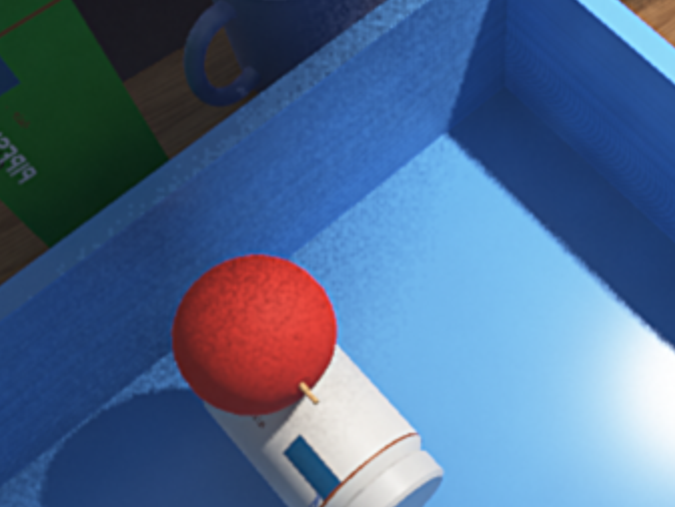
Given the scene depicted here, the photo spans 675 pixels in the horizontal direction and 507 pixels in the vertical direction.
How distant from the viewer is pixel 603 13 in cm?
42.0

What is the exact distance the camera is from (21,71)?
38.8 centimetres

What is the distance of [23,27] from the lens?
14.67 inches

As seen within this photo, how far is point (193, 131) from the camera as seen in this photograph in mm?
567

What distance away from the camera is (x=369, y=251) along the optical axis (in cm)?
51.9

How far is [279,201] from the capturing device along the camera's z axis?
18.72 inches

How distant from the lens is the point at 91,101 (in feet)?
1.383

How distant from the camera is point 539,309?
0.493 metres
